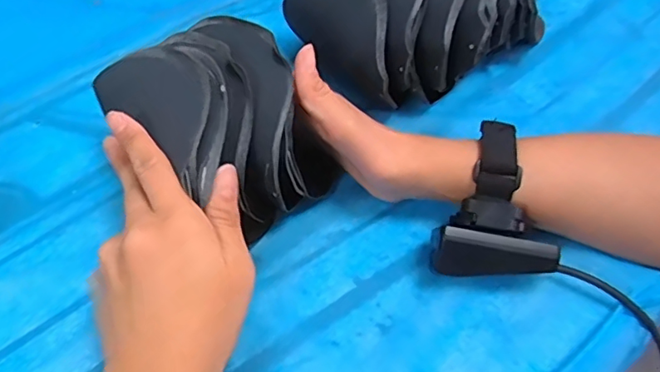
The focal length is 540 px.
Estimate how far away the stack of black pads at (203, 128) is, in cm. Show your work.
Opposite edges: (136, 50), (262, 238)
Real size: about 15.5 cm
Size in pixels = sqrt((262 - 136)^2 + (238 - 50)^2) = 226 px
Depth = focal length * real size / size in pixels = 540 * 15.5 / 226 = 37.0 cm
